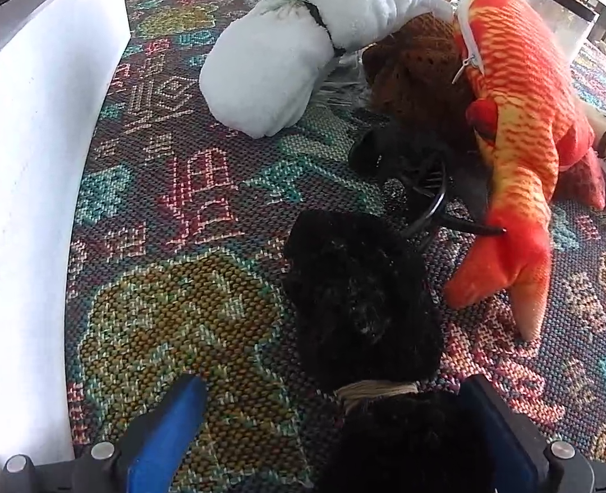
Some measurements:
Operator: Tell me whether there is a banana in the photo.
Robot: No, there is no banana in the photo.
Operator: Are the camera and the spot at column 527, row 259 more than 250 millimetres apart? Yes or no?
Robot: No.
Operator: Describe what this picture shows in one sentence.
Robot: A gripper's blue-padded fingers reach toward a fuzzy black bundle tied with a tan band on a patterned woven cloth, with a white bundle, a black clip-like object and an orange plush fish beyond it.
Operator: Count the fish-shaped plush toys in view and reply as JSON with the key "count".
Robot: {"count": 1}
